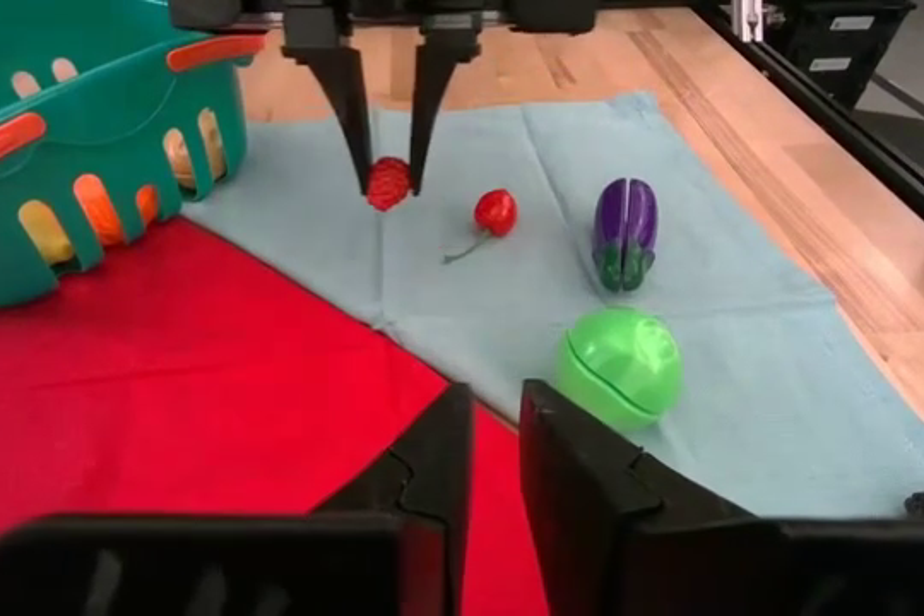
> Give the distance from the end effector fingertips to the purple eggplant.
20.2 cm.
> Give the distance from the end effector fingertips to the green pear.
11.1 cm.
